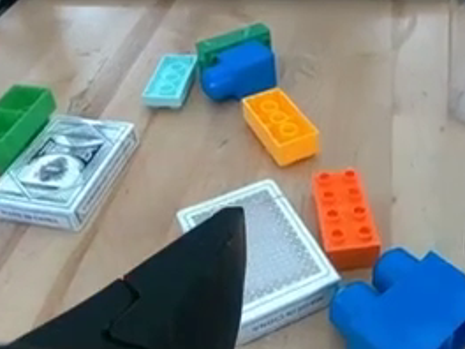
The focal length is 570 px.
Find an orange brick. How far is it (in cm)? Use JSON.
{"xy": [346, 224], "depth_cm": 33.7}
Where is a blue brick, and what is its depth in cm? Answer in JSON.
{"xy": [405, 321], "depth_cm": 27.1}
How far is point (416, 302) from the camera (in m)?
0.280
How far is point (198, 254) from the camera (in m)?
0.082
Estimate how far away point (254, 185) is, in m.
0.366
